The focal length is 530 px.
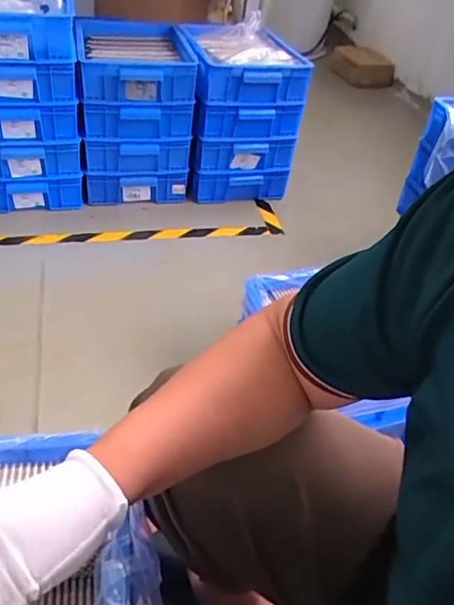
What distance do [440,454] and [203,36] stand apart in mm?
1498

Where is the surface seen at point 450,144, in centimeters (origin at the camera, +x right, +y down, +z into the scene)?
(47.1, -33.5, 111.7)

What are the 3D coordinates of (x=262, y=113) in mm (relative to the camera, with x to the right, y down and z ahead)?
(95, -513, 1409)

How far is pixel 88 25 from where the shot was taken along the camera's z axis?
4.852 ft

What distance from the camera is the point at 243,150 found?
1.47 metres

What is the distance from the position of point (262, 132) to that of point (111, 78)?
17.12 inches

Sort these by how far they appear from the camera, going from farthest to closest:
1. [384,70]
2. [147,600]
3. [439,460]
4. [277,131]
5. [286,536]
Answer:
[384,70]
[277,131]
[147,600]
[286,536]
[439,460]

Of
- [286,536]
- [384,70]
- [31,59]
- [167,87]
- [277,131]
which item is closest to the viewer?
[286,536]

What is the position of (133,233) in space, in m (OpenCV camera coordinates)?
(-0.254, -0.188, 1.427)

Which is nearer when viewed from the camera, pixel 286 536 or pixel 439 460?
pixel 439 460

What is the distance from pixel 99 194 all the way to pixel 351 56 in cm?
156.5

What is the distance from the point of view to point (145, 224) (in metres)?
1.46

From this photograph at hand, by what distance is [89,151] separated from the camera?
4.464 ft

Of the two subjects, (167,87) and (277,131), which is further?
(277,131)

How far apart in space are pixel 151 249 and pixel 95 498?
112.7 centimetres

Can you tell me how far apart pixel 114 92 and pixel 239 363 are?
1.06 meters

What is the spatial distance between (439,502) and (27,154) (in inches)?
50.90

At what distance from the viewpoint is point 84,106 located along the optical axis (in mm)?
1275

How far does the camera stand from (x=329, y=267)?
16.42 inches

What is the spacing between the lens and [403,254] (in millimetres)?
309

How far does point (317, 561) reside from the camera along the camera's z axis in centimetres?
43.2

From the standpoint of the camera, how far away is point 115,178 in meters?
1.43

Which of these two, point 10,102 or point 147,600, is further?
point 10,102
